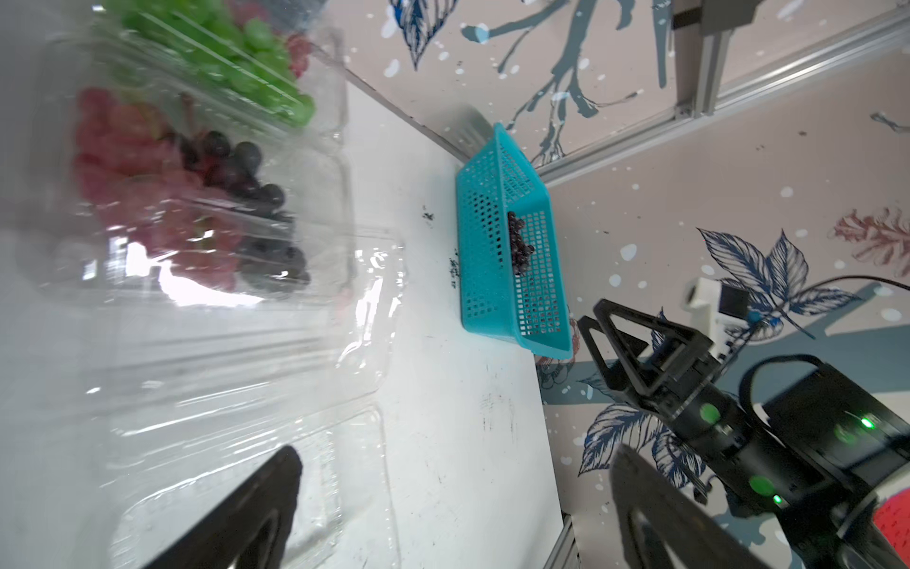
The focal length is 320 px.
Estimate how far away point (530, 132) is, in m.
0.66
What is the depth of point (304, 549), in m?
0.25
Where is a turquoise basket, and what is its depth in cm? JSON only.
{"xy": [513, 309], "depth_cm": 42.5}
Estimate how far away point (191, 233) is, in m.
0.18
